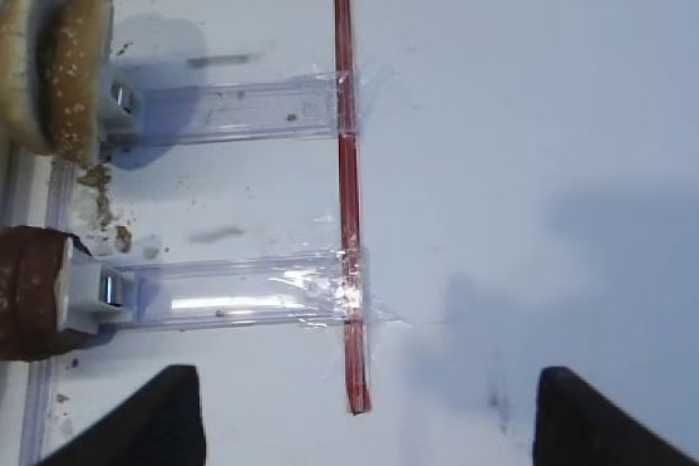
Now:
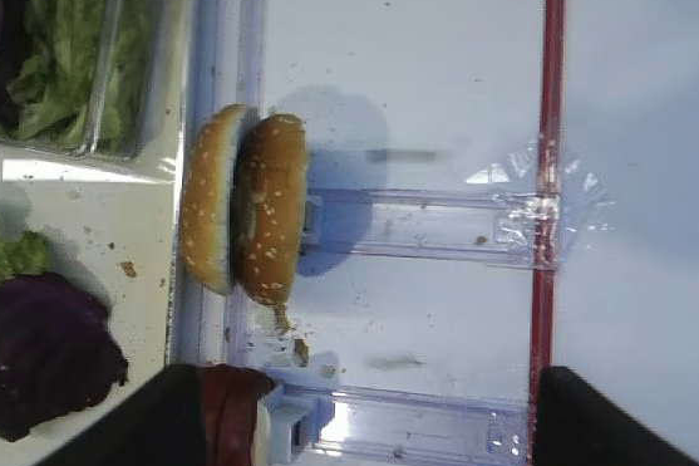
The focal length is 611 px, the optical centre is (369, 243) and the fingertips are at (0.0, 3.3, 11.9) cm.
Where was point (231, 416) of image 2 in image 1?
[34, 254]
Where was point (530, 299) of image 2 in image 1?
[336, 163]
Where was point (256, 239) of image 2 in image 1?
[58, 61]
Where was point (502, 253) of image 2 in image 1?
[310, 126]
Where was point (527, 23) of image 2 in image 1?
out of view
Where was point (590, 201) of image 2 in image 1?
[381, 79]
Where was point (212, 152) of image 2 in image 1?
out of view
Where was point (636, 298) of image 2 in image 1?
[427, 150]
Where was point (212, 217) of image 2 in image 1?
[12, 29]
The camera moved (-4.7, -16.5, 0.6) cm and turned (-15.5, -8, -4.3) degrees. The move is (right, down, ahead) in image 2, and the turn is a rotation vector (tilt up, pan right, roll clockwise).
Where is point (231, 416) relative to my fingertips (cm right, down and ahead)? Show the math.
Same point in image 1: (34, 254)
Lens distortion: small
With the camera's turn undone = (34, 254) rotated by (15.5, 8, 4.3) degrees = (134, 68)
Shift in y = 68 - 416 = -348 px
Pixels from centre = 68 - 243 = -175 px
Depth = (focal length · move down - pixels from centre · move ahead) / shift = (611 · (-16.5) - (-175) · 0.6) / (-348) = (-10081.5 - (-105)) / (-348) = -9976.5 / (-348) = 28.7 cm
Right of the camera = (x - centre x) · depth / focal length = (231 - 369) · 28.7 / 611 = -6.5 cm
Down from the camera = (y - centre y) · depth / focal length = (416 - 243) · 28.7 / 611 = 8.1 cm
From the fingertips = (right, down, depth) - fingertips = (-6.5, 8.1, 28.7) - (0.0, 3.3, 11.9) = (-6.5, 4.8, 16.8) cm
Would the fingertips close on that exact spot? no
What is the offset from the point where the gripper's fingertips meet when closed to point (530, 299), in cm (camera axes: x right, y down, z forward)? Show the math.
Same point in image 1: (336, 163)
Lens distortion: small
With the camera's turn undone = (336, 163) rotated by (15.5, 8, 4.3) degrees = (436, -16)
Shift in y = -16 - 299 = -315 px
Pixels from centre = -16 - 243 = -259 px
Depth = (focal length · move down - pixels from centre · move ahead) / shift = (611 · (-16.5) - (-259) · 0.6) / (-315) = (-10081.5 - (-155.4)) / (-315) = -9926.1 / (-315) = 31.5 cm
Right of the camera = (x - centre x) · depth / focal length = (530 - 369) · 31.5 / 611 = 8.3 cm
Down from the camera = (y - centre y) · depth / focal length = (299 - 243) · 31.5 / 611 = 2.9 cm
From the fingertips = (right, down, depth) - fingertips = (8.3, 2.9, 31.5) - (0.0, 3.3, 11.9) = (8.3, -0.4, 19.6) cm
Would the fingertips close on that exact spot? no
